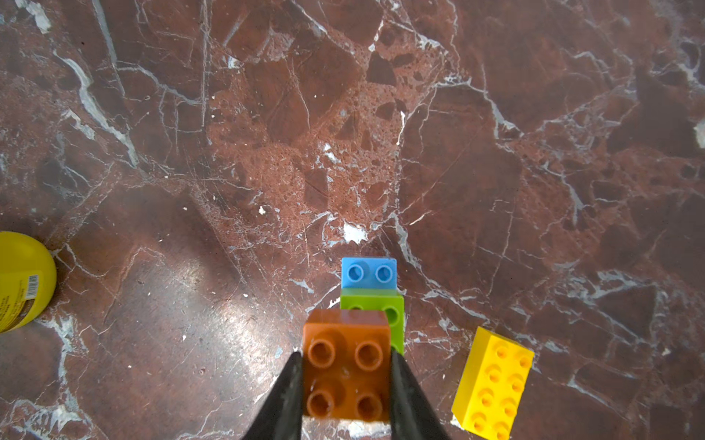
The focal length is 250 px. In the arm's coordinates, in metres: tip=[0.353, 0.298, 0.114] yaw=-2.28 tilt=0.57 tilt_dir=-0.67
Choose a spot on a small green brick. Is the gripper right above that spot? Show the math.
Small green brick: pixel (387, 303)
Going straight down, the gripper lands at: (346, 362)
Gap right in the image: about 0.020 m
Gap up in the image: about 0.016 m
Image right, in the arm's axes = (cos(yaw), sin(yaw)) = (cos(-2.28), sin(-2.28)) = (-0.651, -0.759)
Image up, in the arm's axes = (-sin(yaw), cos(yaw)) = (0.759, -0.651)
Move = gap right * image right + gap up * image up = 0.020 * (-0.651, -0.759) + 0.016 * (0.759, -0.651) = (-0.001, -0.026) m
Target = tip + move = (0.353, 0.298) + (-0.001, -0.026) = (0.352, 0.272) m
Distance to move = sqrt((-0.001)^2 + (-0.026)^2) = 0.026 m
Lined up (within 0.02 m)? 0.026 >= 0.02, so no
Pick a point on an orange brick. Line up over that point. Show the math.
Orange brick: pixel (346, 345)
Going straight down, the gripper lands at: (346, 362)
Gap right in the image: about 0.000 m
Gap up in the image: about 0.008 m
Image right, in the arm's axes = (cos(yaw), sin(yaw)) = (cos(-2.28), sin(-2.28)) = (-0.651, -0.759)
Image up, in the arm's axes = (-sin(yaw), cos(yaw)) = (0.759, -0.651)
Move = gap right * image right + gap up * image up = 0.000 * (-0.651, -0.759) + 0.008 * (0.759, -0.651) = (0.006, -0.005) m
Target = tip + move = (0.353, 0.298) + (0.006, -0.005) = (0.359, 0.293) m
Distance to move = sqrt(0.006^2 + (-0.005)^2) = 0.008 m
Lined up to begin with (within 0.02 m)? 0.008 < 0.02, so yes
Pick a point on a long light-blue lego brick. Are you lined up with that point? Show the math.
Long light-blue lego brick: pixel (365, 272)
Going straight down, the gripper lands at: (346, 362)
Gap right in the image: about 0.010 m
Gap up in the image: about 0.028 m
Image right, in the arm's axes = (cos(yaw), sin(yaw)) = (cos(-2.28), sin(-2.28)) = (-0.651, -0.759)
Image up, in the arm's axes = (-sin(yaw), cos(yaw)) = (0.759, -0.651)
Move = gap right * image right + gap up * image up = 0.010 * (-0.651, -0.759) + 0.028 * (0.759, -0.651) = (0.015, -0.026) m
Target = tip + move = (0.353, 0.298) + (0.015, -0.026) = (0.368, 0.272) m
Distance to move = sqrt(0.015^2 + (-0.026)^2) = 0.030 m
Lined up (within 0.02 m)? 0.030 >= 0.02, so no
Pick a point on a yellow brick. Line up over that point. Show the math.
Yellow brick: pixel (498, 367)
Going straight down, the gripper lands at: (346, 362)
Gap right in the image: about 0.104 m
Gap up in the image: about -0.036 m
Image right, in the arm's axes = (cos(yaw), sin(yaw)) = (cos(-2.28), sin(-2.28)) = (-0.651, -0.759)
Image up, in the arm's axes = (-sin(yaw), cos(yaw)) = (0.759, -0.651)
Move = gap right * image right + gap up * image up = 0.104 * (-0.651, -0.759) + (-0.036) * (0.759, -0.651) = (-0.095, -0.055) m
Target = tip + move = (0.353, 0.298) + (-0.095, -0.055) = (0.258, 0.243) m
Distance to move = sqrt((-0.095)^2 + (-0.055)^2) = 0.110 m
Lined up to begin with (within 0.02 m)? 0.110 >= 0.02, so no
